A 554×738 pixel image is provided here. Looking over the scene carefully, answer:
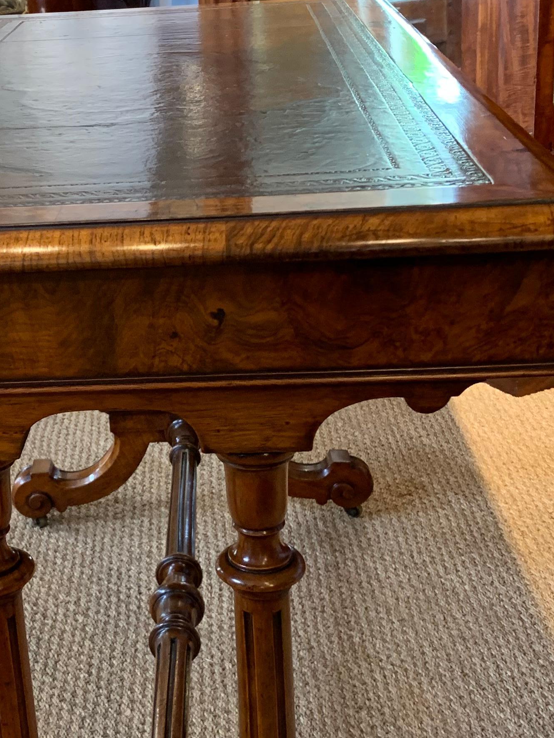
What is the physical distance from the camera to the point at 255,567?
2.82ft

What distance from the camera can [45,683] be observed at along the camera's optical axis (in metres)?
1.50

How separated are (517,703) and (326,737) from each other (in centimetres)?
24

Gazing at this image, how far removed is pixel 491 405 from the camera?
90.5 inches

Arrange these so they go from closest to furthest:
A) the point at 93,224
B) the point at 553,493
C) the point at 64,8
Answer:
the point at 93,224, the point at 553,493, the point at 64,8

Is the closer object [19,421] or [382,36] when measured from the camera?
[19,421]

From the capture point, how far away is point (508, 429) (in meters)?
2.18

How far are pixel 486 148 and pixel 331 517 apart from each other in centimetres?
110

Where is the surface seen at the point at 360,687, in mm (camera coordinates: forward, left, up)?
(1496, -101, -394)

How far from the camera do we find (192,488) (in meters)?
1.56

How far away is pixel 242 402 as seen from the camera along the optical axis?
779mm

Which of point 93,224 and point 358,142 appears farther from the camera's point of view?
point 358,142

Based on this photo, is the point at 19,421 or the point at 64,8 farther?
the point at 64,8

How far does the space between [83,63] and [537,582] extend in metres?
0.95

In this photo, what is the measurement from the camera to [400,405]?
2.30 metres

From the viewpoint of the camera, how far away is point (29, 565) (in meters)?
0.89

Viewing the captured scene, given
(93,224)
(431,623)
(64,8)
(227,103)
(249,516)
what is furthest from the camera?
(64,8)

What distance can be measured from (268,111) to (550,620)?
917 mm

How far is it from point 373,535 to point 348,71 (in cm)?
87

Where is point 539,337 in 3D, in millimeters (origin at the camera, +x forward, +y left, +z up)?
(733, -155, 18)

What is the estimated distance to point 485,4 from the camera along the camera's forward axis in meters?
2.32

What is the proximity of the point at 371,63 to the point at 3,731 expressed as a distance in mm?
702

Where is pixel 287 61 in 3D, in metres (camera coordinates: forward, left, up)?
(1.22, -0.01, 0.31)
